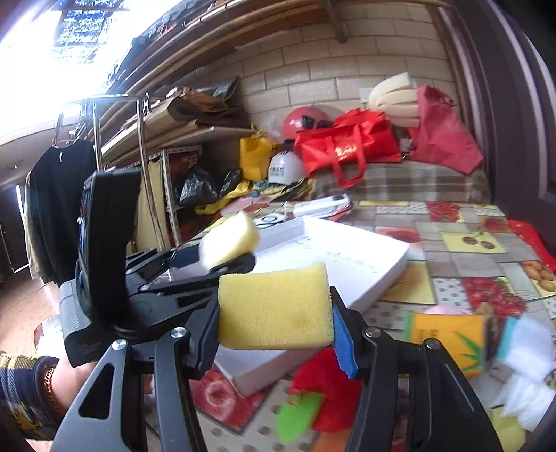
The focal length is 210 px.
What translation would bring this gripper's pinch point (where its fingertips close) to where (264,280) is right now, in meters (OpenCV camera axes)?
(-0.007, -0.015, -0.024)

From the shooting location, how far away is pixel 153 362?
0.196 ft

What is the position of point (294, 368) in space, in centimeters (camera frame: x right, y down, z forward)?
(1.8, 12.2, 17.1)

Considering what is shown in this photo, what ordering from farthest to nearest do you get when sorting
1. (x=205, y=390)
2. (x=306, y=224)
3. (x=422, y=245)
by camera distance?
(x=306, y=224)
(x=422, y=245)
(x=205, y=390)

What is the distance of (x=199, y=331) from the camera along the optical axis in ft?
0.251

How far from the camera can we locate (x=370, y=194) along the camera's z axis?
0.734 metres

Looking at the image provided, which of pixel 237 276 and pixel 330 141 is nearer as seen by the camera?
pixel 237 276

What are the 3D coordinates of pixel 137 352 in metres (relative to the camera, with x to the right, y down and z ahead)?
(-0.055, 0.046, 0.062)

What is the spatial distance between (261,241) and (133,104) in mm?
1610

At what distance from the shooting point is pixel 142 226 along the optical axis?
122.0cm

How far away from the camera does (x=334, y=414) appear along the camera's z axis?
94 millimetres

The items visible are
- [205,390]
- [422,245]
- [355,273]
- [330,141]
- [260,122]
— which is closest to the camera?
[205,390]

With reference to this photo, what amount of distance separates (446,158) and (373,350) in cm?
78.7

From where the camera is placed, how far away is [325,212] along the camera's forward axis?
530mm

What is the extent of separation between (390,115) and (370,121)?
13.6cm

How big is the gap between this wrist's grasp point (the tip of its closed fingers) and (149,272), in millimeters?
121

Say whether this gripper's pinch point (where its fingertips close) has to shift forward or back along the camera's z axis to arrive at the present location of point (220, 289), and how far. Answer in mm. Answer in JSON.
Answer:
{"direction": "back", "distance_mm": 24}

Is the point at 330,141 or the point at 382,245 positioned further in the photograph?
the point at 330,141

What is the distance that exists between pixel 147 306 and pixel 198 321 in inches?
1.87

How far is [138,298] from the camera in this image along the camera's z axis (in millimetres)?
110

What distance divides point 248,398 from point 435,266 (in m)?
0.327

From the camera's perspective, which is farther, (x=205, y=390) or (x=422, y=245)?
(x=422, y=245)

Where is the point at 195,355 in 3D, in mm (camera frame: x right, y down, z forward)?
(-29, 43, 65)

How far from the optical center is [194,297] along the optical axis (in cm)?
12.6

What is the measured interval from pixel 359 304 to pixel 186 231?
1147 mm

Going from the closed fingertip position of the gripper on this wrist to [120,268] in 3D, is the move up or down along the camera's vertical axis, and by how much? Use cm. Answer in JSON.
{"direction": "up", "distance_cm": 2.0}

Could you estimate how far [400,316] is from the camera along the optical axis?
0.208 meters
